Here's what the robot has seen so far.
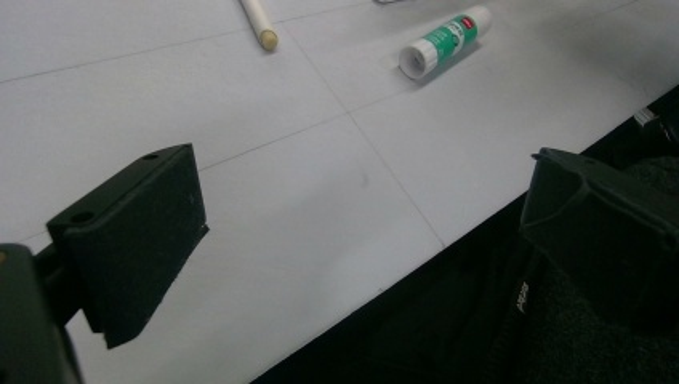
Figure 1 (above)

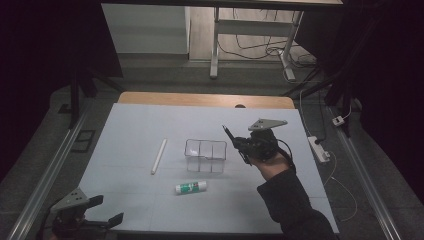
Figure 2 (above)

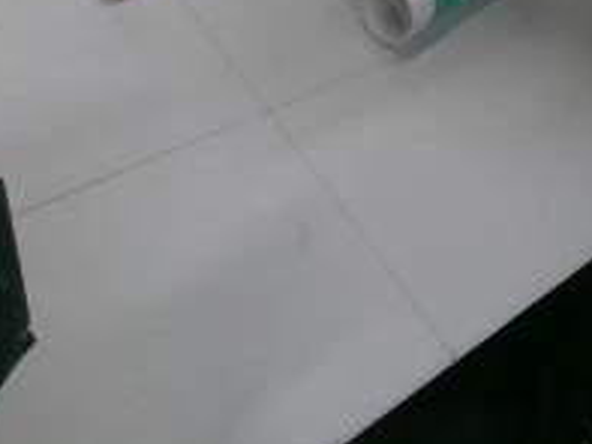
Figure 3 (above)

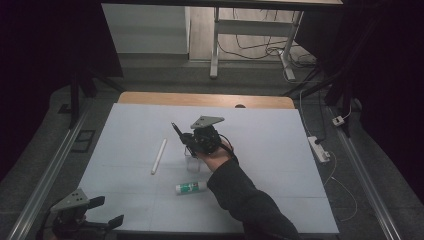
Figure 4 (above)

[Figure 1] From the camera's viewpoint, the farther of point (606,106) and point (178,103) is point (606,106).
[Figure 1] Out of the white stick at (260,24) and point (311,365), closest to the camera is point (311,365).
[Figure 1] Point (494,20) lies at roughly 32.9 centimeters from the camera.
